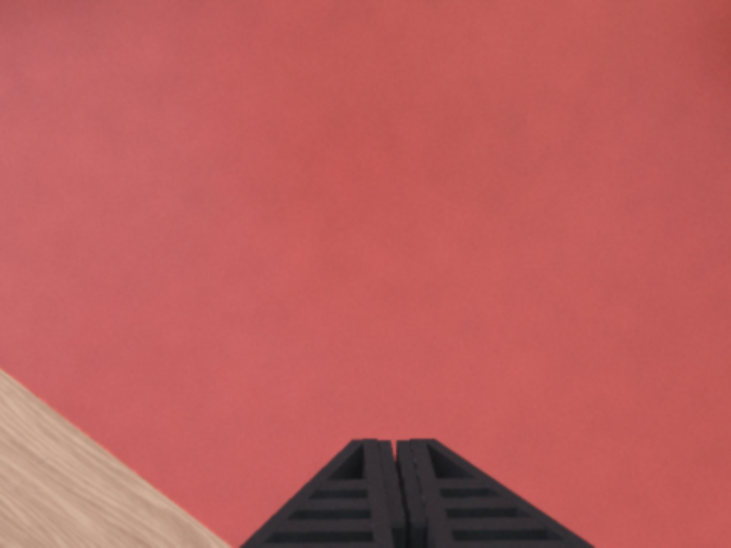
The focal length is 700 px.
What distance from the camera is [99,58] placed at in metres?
0.165

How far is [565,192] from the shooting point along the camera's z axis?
0.180m

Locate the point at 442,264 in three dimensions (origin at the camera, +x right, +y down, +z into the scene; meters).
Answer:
(0.020, -0.003, 0.183)

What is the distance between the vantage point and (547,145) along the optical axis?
0.177 meters

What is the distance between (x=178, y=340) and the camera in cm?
18.5

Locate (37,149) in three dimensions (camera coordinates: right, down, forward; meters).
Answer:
(-0.082, -0.031, 0.170)

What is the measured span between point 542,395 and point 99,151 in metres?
0.134

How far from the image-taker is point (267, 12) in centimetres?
16.4

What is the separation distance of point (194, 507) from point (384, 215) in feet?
0.332

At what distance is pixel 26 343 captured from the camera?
18.3 cm

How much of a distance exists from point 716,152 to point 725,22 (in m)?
0.031

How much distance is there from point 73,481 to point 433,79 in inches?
33.39

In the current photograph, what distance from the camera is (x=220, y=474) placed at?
0.646 ft

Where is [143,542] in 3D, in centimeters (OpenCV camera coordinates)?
(-28.7, 34.9, 88.9)

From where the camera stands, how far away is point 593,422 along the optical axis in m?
0.198

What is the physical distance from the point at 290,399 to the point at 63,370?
0.205 ft

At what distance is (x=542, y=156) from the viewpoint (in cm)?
17.7
